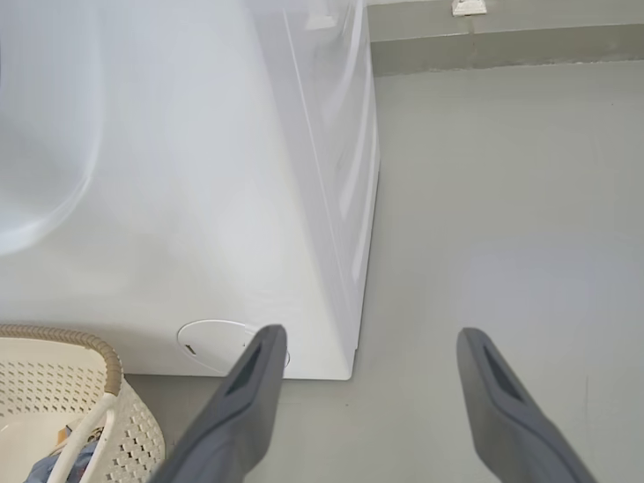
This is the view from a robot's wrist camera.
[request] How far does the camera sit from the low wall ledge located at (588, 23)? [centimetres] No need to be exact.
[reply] 81
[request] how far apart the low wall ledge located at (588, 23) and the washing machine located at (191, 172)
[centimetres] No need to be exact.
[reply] 89
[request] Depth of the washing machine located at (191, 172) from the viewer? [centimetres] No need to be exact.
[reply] 26
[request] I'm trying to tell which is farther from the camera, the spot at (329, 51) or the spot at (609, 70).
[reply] spot at (609, 70)
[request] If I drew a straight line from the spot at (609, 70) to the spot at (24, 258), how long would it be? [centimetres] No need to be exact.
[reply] 98
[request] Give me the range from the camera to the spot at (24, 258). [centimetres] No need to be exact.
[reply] 35
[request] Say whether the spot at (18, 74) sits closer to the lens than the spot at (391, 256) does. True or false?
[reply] True.
